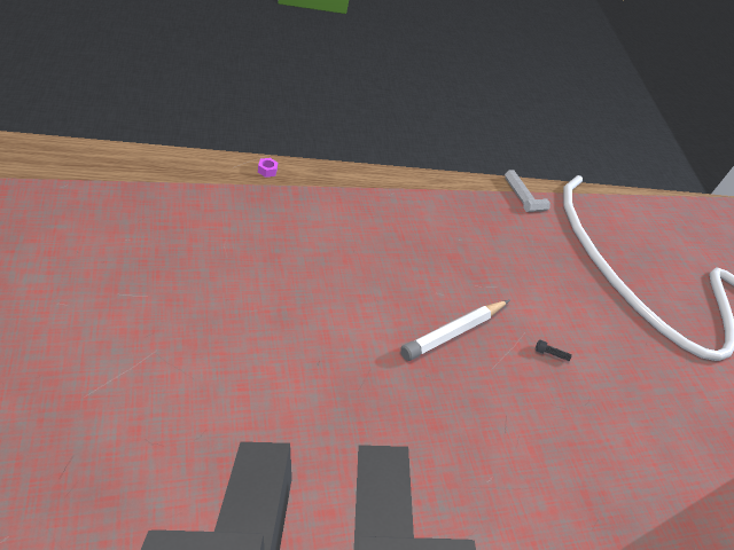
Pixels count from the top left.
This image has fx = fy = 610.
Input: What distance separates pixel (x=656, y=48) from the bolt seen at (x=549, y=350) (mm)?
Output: I get 2539 millimetres.
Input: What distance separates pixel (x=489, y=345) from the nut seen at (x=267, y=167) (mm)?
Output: I get 197 millimetres.
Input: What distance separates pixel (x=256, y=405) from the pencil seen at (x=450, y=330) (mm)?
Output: I get 121 millimetres.
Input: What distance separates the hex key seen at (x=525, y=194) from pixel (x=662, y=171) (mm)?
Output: I get 1568 millimetres.
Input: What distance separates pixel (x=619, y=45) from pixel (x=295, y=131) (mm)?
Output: I get 1551 millimetres.
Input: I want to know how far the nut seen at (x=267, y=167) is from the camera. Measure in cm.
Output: The depth is 43.1 centimetres.
